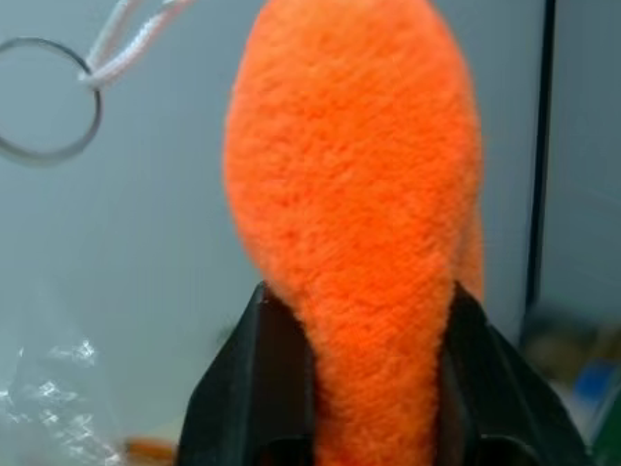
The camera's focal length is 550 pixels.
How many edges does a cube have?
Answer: A cube has 12 edges.
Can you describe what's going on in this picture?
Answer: A fuzzy, bright orange object fills the middle of the view, with dark gripper jaws on either side of it. A metal ring on a pale cord shows at the upper left, and there is shiny clear plastic at the lower left. The background is a blurry grey surface with a dark vertical line on the right, and some indistinct coloured items at the lower right.
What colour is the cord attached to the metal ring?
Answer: White, slightly pinkish
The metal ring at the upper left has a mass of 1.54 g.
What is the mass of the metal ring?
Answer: The metal ring has a mass of 1.54 g.
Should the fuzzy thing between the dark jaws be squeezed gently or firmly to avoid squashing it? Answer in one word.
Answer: Gently
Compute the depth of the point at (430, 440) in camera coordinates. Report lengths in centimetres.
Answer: Around 7 cm.
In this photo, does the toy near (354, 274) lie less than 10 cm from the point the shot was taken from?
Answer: Yes.
